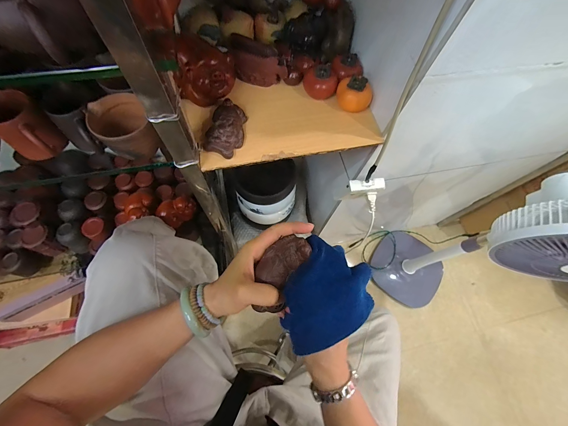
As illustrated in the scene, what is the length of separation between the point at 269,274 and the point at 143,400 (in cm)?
23.7

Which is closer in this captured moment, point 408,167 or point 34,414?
point 34,414

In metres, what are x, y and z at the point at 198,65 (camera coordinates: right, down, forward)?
(-0.131, -0.226, 0.393)

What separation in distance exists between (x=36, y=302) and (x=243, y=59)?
81.5 centimetres

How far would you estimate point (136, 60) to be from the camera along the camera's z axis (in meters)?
0.230

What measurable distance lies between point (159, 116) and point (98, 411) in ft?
1.089

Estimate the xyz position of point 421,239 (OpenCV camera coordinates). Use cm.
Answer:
(63.4, 12.3, 118.2)

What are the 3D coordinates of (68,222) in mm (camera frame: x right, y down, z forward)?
(-553, 23, 660)

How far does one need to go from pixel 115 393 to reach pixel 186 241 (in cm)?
23.4

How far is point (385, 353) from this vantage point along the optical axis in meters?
0.528

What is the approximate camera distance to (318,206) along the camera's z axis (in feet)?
3.078

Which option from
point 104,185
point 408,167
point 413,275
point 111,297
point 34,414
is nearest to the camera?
point 34,414

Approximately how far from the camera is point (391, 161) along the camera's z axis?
0.981 m

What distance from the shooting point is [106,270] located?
13.44 inches

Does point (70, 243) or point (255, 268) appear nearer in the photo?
point (255, 268)

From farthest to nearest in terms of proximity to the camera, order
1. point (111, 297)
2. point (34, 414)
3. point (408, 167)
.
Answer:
point (408, 167) → point (111, 297) → point (34, 414)

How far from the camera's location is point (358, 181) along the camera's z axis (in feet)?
1.785

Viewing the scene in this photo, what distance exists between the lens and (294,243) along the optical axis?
11.50 inches

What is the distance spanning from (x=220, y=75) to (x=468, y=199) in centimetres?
103.8

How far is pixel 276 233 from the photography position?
1.020ft

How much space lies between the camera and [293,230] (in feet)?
1.007

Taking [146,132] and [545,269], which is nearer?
[146,132]

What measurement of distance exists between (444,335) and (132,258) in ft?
3.924
